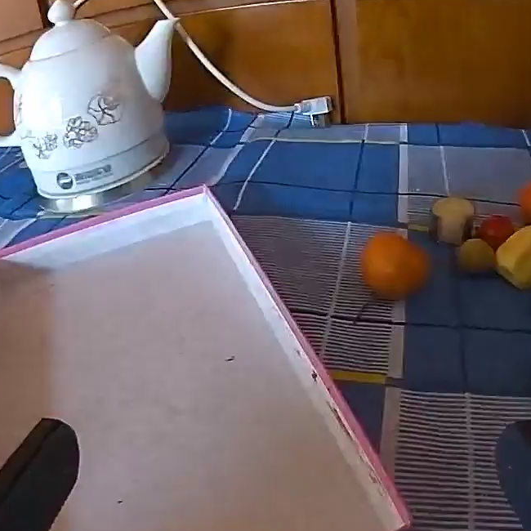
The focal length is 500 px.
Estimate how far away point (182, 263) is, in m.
0.343
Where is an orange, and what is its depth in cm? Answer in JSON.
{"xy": [392, 267], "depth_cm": 28.3}
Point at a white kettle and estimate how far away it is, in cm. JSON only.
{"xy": [87, 94], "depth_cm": 39.5}
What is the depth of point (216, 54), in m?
0.546
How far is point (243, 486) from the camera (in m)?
0.203
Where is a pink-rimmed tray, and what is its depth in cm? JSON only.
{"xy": [229, 481], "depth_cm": 20.6}
